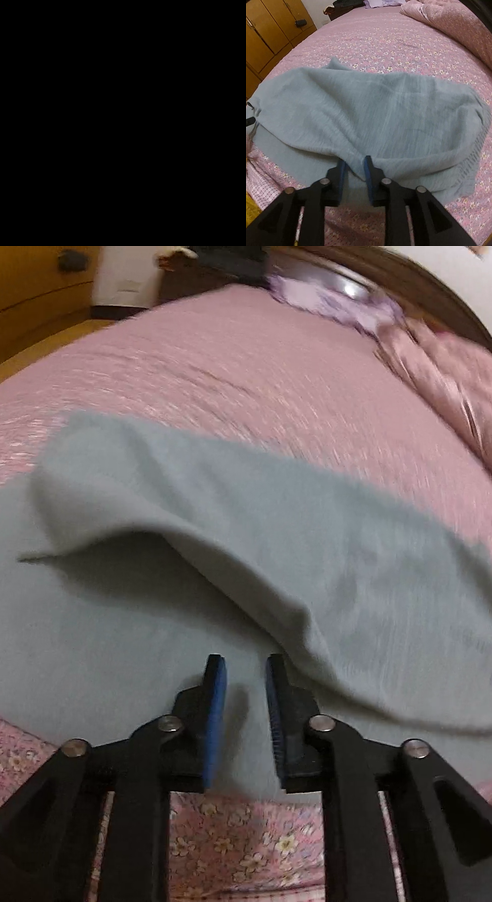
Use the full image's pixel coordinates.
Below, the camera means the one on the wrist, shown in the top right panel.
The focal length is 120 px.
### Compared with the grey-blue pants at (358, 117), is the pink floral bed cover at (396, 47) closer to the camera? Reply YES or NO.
NO.

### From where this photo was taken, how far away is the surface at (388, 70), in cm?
About 18.8 cm.

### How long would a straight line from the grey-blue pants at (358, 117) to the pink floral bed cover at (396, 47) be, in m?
~0.210 m

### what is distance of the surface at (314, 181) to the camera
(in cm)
That's 11.9 cm.

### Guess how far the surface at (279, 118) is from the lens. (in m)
0.167 m, roughly.

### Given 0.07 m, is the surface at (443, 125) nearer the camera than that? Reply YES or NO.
NO.

